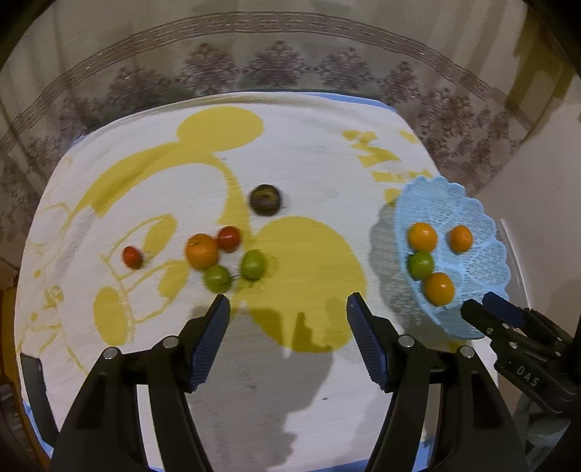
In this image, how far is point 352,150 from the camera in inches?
12.41

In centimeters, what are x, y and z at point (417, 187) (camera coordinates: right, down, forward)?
(16.7, -6.7, 24.7)

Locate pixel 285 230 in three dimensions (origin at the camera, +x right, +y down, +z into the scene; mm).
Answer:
(-3, -10, 259)

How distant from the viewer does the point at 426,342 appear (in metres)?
0.20

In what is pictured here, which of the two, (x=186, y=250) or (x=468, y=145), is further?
(x=468, y=145)

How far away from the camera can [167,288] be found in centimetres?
21.6

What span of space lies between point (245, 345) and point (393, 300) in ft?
0.55

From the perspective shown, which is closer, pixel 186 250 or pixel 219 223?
pixel 186 250

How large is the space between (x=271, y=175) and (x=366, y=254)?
160mm

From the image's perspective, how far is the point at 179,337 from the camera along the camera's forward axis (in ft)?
0.26

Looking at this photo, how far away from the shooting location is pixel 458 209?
26.1 cm

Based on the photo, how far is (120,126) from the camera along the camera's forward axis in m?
0.32

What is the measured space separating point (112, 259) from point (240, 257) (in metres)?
0.17

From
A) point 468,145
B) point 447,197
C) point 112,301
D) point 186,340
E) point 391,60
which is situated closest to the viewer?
point 186,340

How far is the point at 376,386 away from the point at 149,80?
0.64m

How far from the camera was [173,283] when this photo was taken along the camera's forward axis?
0.721 feet

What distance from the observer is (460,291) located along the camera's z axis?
23.4cm

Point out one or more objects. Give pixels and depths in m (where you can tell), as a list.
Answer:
- dark fruit [264, 200]: 0.251 m
- lace curtain [276, 65]
- light blue lattice basket [476, 225]: 0.248 m
